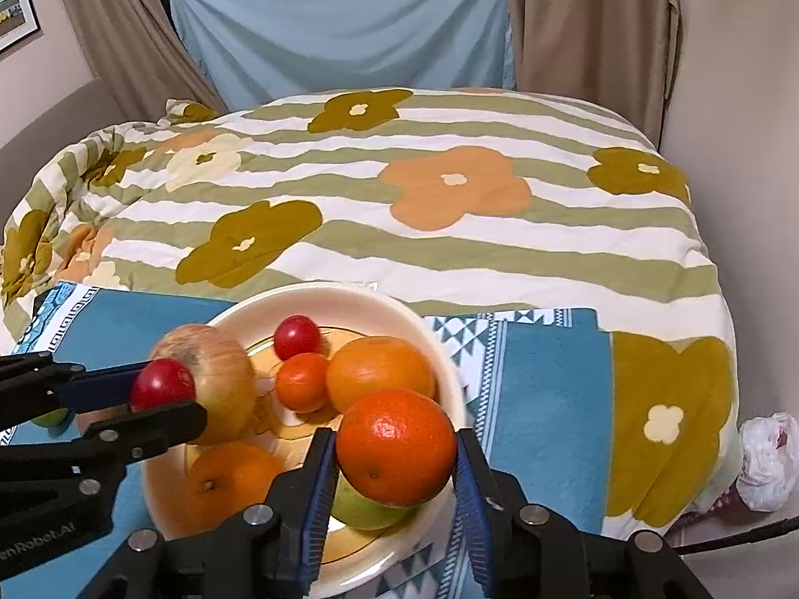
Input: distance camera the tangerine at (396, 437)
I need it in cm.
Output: The depth is 10.3cm.
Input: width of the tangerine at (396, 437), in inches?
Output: I'd put it at 1.4in.
